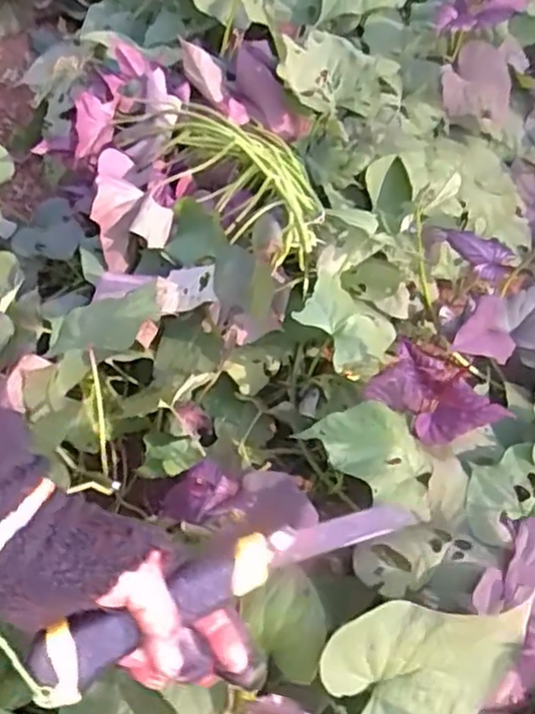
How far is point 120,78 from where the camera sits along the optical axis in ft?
2.81

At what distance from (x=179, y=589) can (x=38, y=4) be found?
122.7cm

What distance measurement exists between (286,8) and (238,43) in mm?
120

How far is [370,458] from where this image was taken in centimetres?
57.2

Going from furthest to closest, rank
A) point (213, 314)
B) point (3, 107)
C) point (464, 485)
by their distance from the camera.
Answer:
point (3, 107) > point (213, 314) > point (464, 485)

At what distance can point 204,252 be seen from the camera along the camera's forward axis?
0.75 meters

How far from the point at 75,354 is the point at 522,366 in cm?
51.0

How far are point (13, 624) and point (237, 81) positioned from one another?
0.68m

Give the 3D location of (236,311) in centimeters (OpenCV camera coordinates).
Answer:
(-3.1, -4.6, 72.7)

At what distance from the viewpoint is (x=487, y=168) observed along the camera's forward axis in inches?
35.94

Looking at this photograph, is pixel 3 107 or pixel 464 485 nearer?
pixel 464 485

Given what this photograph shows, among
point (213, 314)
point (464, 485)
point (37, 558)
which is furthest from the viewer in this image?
point (213, 314)

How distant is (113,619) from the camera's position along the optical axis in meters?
0.36

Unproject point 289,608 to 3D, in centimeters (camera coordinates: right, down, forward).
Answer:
(1.4, 16.6, 45.6)

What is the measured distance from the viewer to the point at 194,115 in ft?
2.57

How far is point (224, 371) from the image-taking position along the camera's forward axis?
734 millimetres

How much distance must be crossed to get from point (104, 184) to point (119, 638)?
0.51 meters

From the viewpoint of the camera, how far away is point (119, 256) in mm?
793

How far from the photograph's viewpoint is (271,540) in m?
0.38

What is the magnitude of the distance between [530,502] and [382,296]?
27.3 cm

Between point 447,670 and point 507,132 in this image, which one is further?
point 507,132

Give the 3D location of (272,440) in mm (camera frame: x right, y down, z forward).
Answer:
(5, 93, 778)

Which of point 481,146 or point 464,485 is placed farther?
point 481,146
